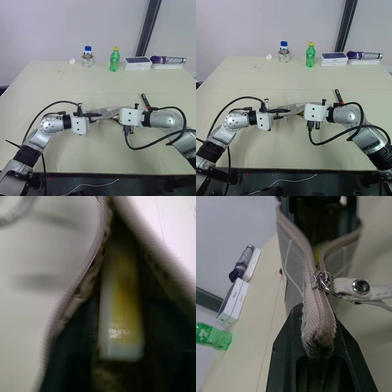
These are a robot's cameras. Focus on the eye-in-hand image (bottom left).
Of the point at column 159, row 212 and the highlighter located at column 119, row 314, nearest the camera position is the highlighter located at column 119, row 314.
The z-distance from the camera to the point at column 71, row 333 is three inches.
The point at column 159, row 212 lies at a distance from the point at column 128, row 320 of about twelve inches.
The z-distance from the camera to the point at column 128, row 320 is three inches.
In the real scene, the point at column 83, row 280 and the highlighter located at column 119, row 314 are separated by one inch, point to point.
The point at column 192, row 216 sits sixteen inches from the camera.
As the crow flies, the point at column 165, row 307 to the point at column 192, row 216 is eighteen inches.
